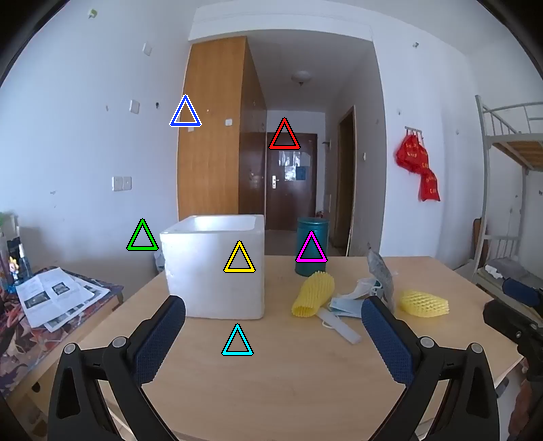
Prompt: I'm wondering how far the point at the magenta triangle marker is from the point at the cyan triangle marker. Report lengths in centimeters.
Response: 30.2

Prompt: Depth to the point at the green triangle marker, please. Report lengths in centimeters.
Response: 126.9

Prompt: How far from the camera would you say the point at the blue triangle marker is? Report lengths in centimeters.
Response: 156.6

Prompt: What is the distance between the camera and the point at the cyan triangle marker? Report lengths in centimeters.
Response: 29.9

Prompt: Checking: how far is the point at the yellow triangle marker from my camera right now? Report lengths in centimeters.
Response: 33.1

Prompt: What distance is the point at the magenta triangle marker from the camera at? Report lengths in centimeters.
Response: 52.0

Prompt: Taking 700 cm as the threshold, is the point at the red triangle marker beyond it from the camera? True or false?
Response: False.

